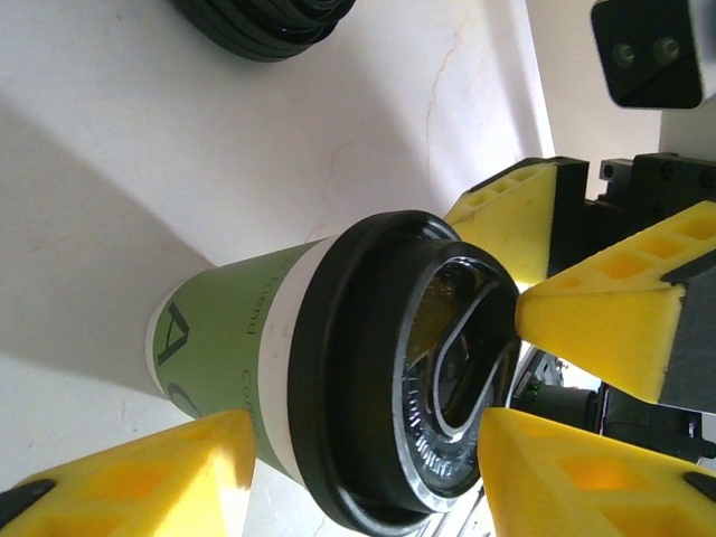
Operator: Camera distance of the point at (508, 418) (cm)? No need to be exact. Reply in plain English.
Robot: Along the camera's viewing axis, the point at (508, 418) is 8 centimeters out.
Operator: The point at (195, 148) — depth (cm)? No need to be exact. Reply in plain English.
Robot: From where the picture was taken, the point at (195, 148) is about 20 centimeters away.
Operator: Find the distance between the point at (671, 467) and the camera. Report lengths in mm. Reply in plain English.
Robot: The point at (671, 467) is at a depth of 66 millimeters.
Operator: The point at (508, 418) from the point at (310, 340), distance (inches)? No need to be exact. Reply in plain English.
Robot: From the point at (508, 418) to the point at (310, 340) it is 2 inches.
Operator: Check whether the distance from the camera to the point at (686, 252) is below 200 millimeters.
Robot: yes
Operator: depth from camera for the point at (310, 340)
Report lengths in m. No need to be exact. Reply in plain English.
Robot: In this image, the depth of the point at (310, 340) is roughly 0.10 meters.
